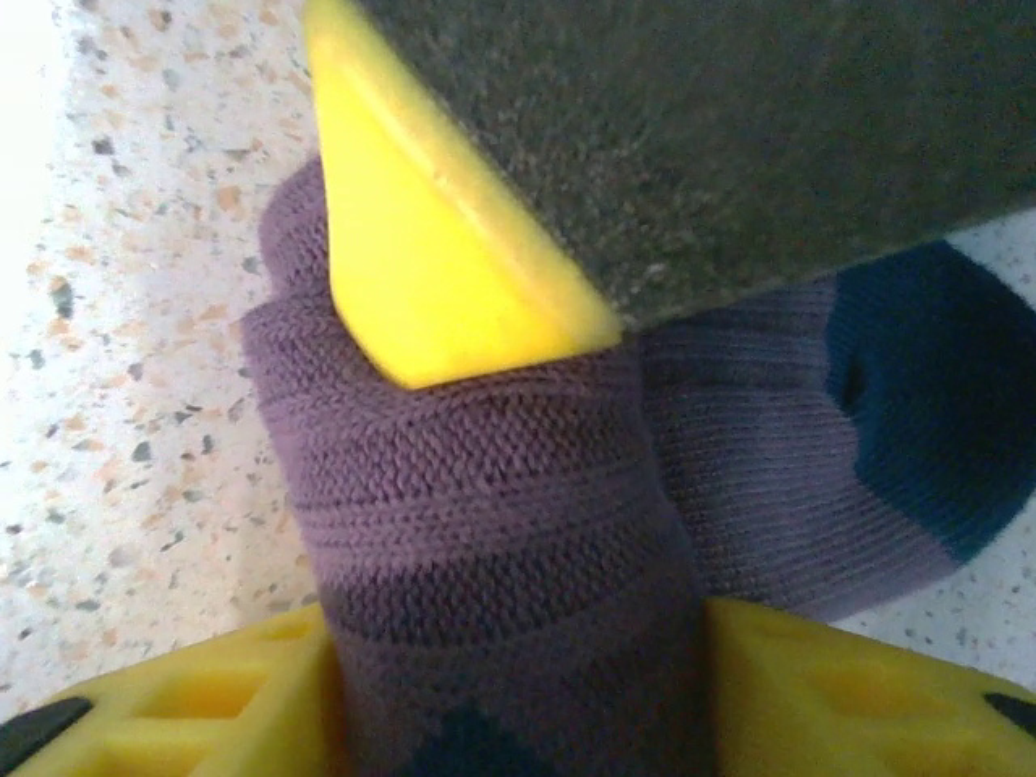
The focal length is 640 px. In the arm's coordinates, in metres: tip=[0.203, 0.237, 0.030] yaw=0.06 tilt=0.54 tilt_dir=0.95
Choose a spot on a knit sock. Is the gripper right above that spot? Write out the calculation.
Knit sock: at (494, 534)
Going straight down, the gripper lands at: (529, 630)
Error right in the picture ≈ -0.013 m
Error up in the picture ≈ 0.021 m
Picture right, in the arm's axes = (cos(yaw), sin(yaw)) = (cos(0.06), sin(0.06)) = (0.998, 0.060)
Picture up, in the arm's axes = (-sin(yaw), cos(yaw)) = (-0.060, 0.998)
Move = error right × picture right + error up × picture up = -0.013 × (0.998, 0.060) + 0.021 × (-0.060, 0.998) = (-0.014, 0.020) m
Target = tip + move = (0.203, 0.237) + (-0.014, 0.020) = (0.189, 0.257) m
Distance to move = √((-0.014)² + 0.020²) = 0.024 m
Lined up (within 0.02 m)? 0.024 ≥ 0.02, so no
